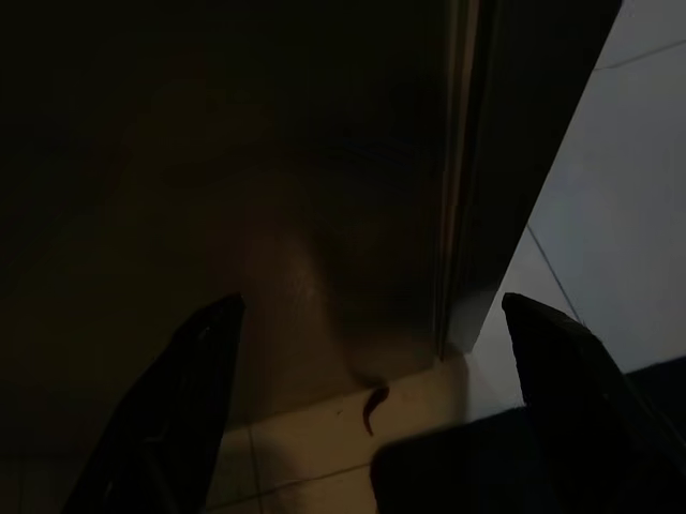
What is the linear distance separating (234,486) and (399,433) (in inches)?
9.33

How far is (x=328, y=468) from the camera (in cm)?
57.2

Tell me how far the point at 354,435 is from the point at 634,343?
0.385 meters

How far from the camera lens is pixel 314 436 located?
0.591m

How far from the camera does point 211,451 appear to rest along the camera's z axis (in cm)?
8.8

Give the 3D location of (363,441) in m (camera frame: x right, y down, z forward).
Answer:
(0.021, 0.249, 0.584)

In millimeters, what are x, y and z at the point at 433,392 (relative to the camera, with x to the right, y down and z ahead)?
(115, 180, 578)

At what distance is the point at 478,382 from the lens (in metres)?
0.567

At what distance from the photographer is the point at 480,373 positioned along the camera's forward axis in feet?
1.870

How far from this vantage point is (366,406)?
0.601 meters

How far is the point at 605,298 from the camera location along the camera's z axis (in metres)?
0.571

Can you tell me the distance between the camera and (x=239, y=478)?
0.580 metres

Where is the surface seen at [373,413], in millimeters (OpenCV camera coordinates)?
(35, 214, 594)

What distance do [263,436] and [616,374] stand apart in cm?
59.4

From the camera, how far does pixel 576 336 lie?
0.280 feet
